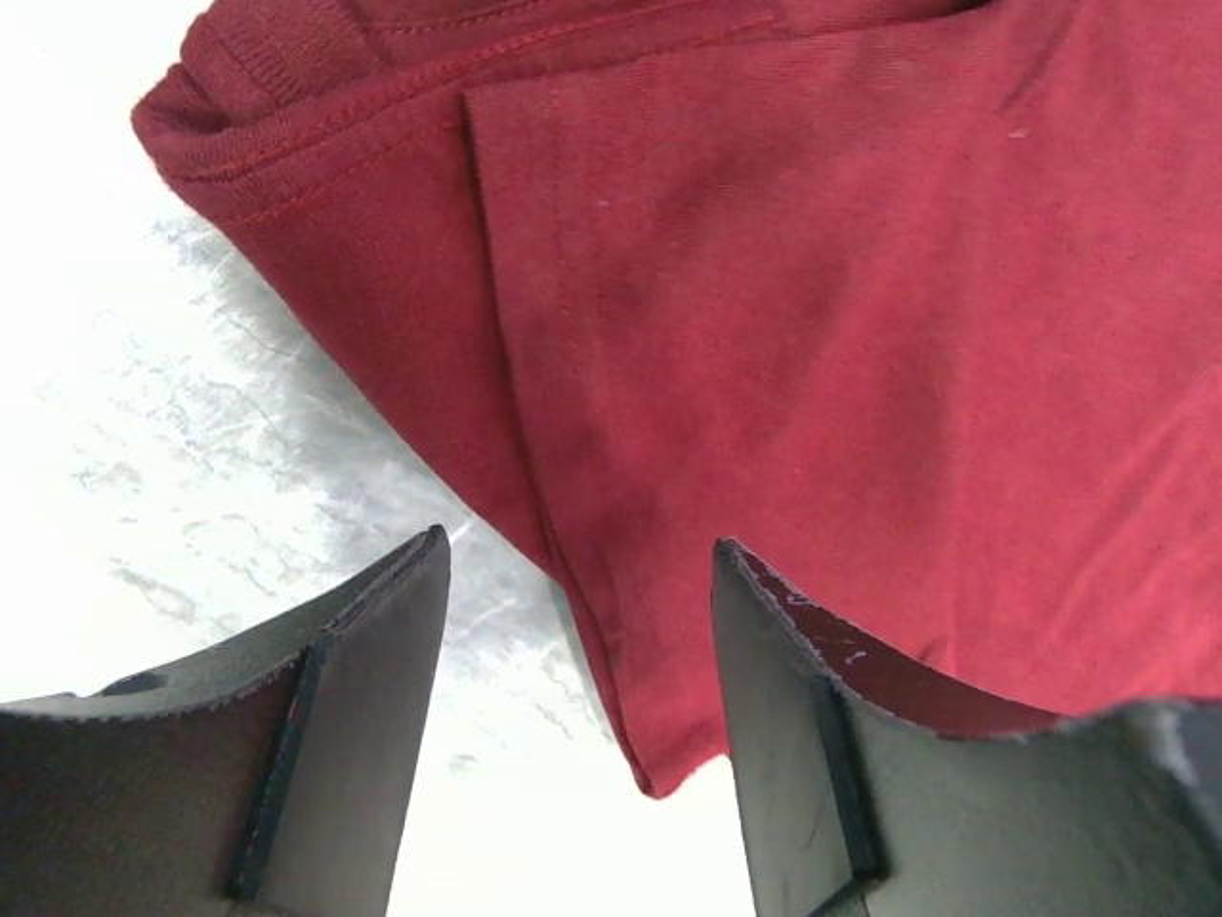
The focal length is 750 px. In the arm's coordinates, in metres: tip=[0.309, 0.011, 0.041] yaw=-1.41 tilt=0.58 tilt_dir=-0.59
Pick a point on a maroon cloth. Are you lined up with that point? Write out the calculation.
Maroon cloth: at (842, 285)
Going straight down, the gripper lands at: (542, 501)
Offset right in the image ≈ 0.075 m
Offset up in the image ≈ 0.043 m
Image right, in the arm's axes = (cos(yaw), sin(yaw)) = (cos(-1.41), sin(-1.41)) = (0.160, -0.987)
Image up, in the arm's axes = (-sin(yaw), cos(yaw)) = (0.987, 0.160)
Move = offset right * image right + offset up * image up = 0.075 * (0.160, -0.987) + 0.043 * (0.987, 0.160) = (0.054, -0.067) m
Target = tip + move = (0.309, 0.011) + (0.054, -0.067) = (0.363, -0.056) m
Distance to move = sqrt(0.054^2 + (-0.067)^2) = 0.086 m
Lined up (within 0.02 m)? 0.086 >= 0.02, so no
